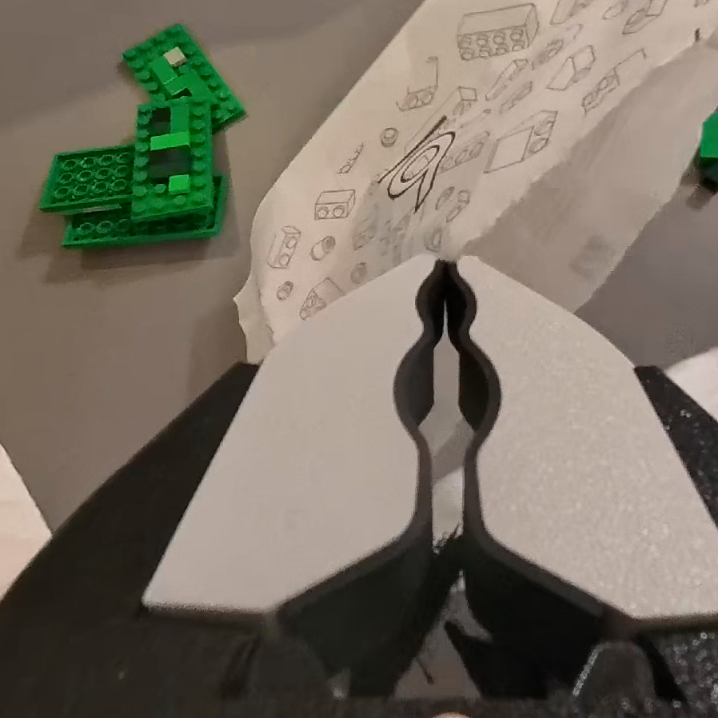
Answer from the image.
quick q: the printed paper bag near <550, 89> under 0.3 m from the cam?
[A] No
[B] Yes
[B] Yes
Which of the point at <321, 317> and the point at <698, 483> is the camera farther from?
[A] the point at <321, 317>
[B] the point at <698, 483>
[A] the point at <321, 317>
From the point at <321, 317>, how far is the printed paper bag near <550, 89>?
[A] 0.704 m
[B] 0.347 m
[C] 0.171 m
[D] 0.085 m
[D] 0.085 m
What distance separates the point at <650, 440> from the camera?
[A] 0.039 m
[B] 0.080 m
[B] 0.080 m
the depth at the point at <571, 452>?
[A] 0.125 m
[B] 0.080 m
[B] 0.080 m
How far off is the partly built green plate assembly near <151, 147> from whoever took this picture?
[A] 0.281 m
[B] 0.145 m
[A] 0.281 m
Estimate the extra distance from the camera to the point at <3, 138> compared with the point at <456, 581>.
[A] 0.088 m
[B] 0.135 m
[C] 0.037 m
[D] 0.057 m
[A] 0.088 m
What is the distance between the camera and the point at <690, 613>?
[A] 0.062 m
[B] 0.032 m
[A] 0.062 m
